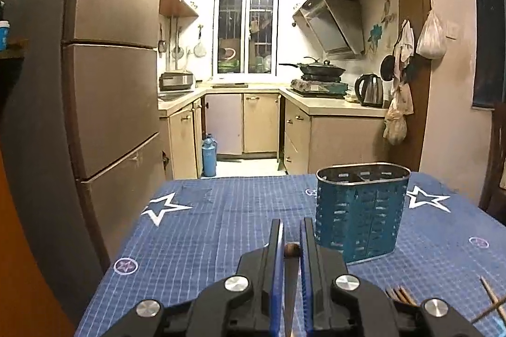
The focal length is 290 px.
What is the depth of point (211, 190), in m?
0.670
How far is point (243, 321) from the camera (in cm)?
6.4
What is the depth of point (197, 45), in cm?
302.9
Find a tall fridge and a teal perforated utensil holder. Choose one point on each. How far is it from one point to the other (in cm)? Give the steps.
Tall fridge: at (114, 62), depth ≈ 67.8 cm
Teal perforated utensil holder: at (361, 213), depth ≈ 39.4 cm
Difference in the image plane ≈ 71.3 cm
Depth difference = 67.8 - 39.4 = 28.4 cm
Distance = sqrt(difference in the image plane^2 + depth difference^2) = sqrt(71.3^2 + 28.4^2) = 76.7 cm
